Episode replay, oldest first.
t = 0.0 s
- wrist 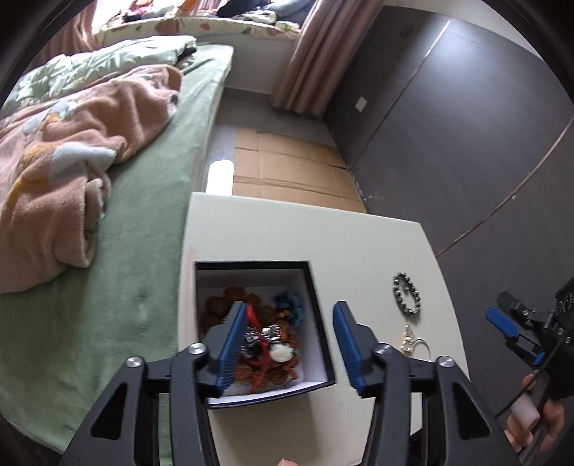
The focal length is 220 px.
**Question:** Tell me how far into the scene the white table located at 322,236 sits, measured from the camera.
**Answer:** 0.312 meters

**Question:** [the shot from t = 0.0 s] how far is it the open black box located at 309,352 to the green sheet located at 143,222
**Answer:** 0.240 meters

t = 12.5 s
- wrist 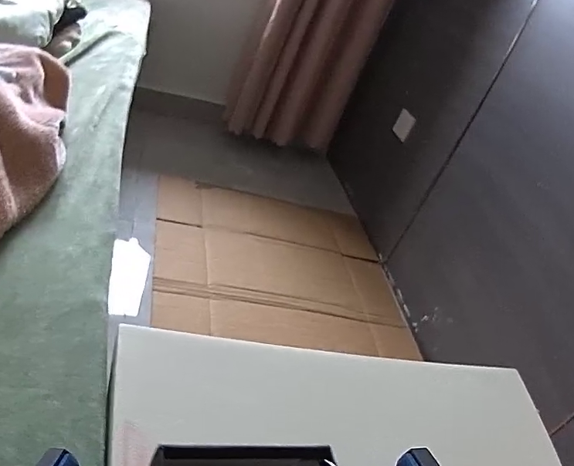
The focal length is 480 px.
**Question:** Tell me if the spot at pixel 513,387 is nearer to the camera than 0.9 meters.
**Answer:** yes

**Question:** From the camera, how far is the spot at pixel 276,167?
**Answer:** 1.758 meters

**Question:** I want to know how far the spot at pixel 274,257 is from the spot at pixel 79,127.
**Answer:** 0.790 meters

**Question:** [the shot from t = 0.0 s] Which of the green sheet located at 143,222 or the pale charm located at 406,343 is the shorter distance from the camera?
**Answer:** the green sheet

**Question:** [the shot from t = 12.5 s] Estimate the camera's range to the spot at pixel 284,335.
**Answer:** 1.065 meters

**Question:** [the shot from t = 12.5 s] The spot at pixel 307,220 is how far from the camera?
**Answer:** 1.526 meters

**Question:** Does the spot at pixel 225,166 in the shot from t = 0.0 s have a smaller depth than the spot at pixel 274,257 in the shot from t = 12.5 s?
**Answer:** yes

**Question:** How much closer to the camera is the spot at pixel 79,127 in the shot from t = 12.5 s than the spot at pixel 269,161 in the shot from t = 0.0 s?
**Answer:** 0.520 meters

